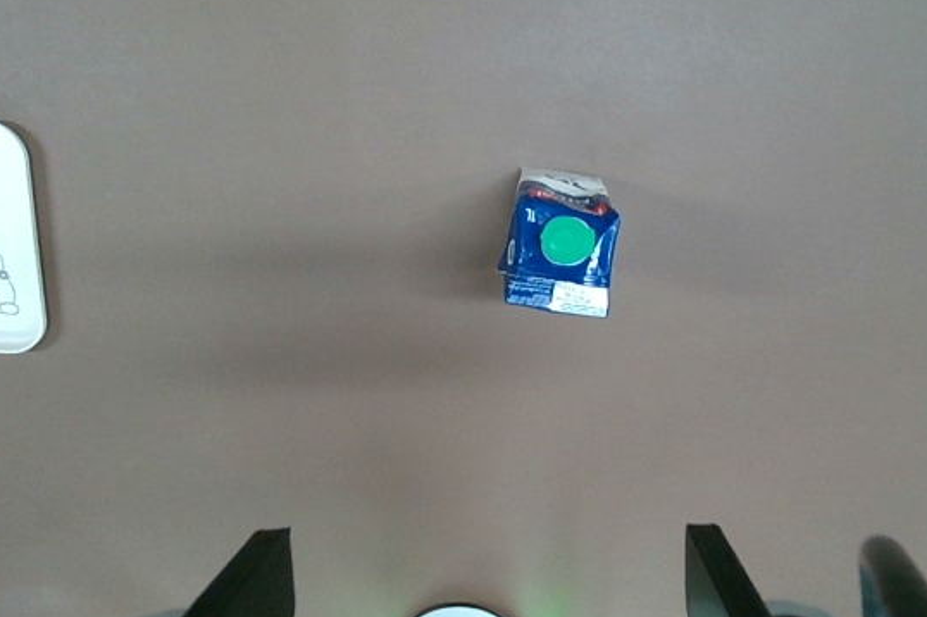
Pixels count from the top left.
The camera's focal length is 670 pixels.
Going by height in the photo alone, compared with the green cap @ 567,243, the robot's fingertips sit lower.
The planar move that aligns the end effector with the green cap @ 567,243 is 0.036m right and 0.060m up.
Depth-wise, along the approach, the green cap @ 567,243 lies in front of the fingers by 0.282m.
